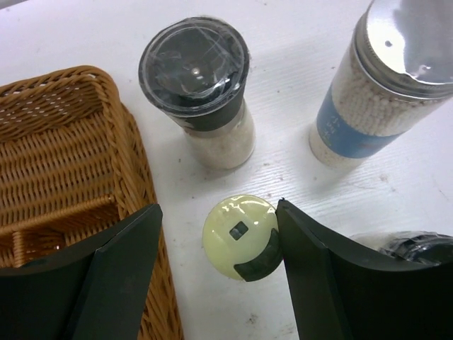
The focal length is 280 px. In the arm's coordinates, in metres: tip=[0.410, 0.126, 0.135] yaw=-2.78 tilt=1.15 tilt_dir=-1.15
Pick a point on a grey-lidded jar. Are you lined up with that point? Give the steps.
Grey-lidded jar: pixel (194, 66)
Where the gripper would land if lowered vertically: (218, 208)
Gap right in the picture: about -0.010 m
Gap up in the picture: about 0.075 m
Picture right, in the arm's axes = (cos(yaw), sin(yaw)) = (cos(-2.78), sin(-2.78)) = (-0.935, -0.354)
Picture up, in the arm's axes = (-sin(yaw), cos(yaw)) = (0.354, -0.935)
Move = gap right * picture right + gap up * picture up = -0.010 * (-0.935, -0.354) + 0.075 * (0.354, -0.935) = (0.036, -0.067) m
Target = tip + move = (0.410, 0.126) + (0.036, -0.067) = (0.446, 0.059) m
Length of the move = sqrt(0.036^2 + (-0.067)^2) = 0.076 m
Lined up (within 0.02 m)? 0.076 >= 0.02, so no
